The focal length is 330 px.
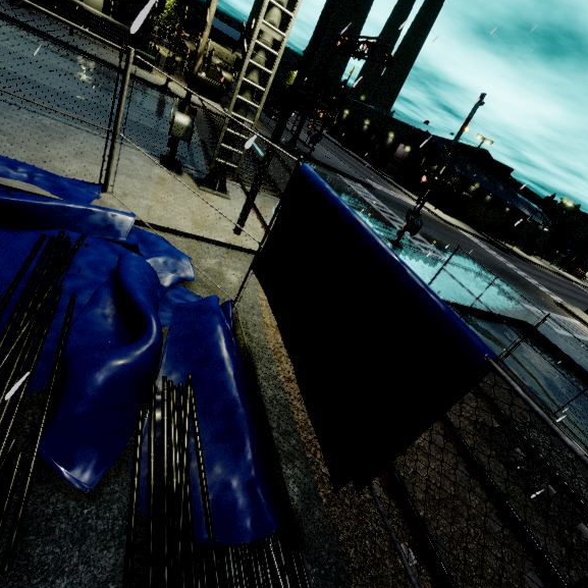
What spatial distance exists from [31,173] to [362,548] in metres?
8.88

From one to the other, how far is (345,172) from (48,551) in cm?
3291

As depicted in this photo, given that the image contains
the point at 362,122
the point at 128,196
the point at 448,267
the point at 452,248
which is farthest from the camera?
the point at 362,122

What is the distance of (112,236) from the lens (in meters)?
6.62

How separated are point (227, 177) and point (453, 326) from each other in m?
12.8

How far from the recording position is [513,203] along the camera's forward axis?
172 ft

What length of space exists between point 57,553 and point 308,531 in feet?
8.21

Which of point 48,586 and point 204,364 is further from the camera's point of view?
point 204,364

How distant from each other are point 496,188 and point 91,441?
205 feet

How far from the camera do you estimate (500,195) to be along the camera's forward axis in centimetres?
5064

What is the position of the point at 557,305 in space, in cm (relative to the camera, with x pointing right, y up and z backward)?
(2253, -93, -2701)

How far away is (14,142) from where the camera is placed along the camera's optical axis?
790 centimetres

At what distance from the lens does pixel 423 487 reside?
499cm

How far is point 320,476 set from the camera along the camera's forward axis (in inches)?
178

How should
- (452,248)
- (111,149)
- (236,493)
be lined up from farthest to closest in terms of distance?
(452,248)
(111,149)
(236,493)

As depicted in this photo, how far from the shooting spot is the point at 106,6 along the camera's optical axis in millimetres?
32595

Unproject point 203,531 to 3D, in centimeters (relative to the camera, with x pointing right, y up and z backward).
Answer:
(-91, -238, -335)

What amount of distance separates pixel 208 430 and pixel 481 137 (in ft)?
150

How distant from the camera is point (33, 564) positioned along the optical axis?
282 cm

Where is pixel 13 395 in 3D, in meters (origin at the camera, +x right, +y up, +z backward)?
(-2.98, -1.08, -3.60)

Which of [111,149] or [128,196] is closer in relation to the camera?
[111,149]

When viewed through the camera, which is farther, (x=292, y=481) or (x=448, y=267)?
(x=448, y=267)

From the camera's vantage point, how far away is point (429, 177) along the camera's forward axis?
607 inches
